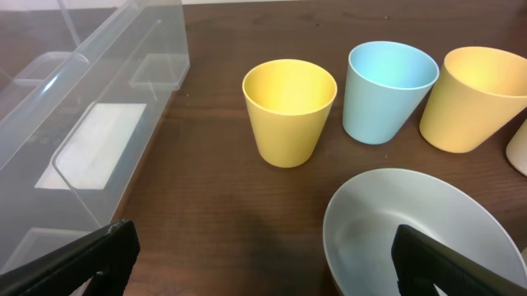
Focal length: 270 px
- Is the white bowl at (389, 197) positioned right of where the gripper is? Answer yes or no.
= Yes
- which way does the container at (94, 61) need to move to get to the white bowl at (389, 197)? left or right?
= right
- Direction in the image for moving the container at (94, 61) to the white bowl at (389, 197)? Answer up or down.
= down
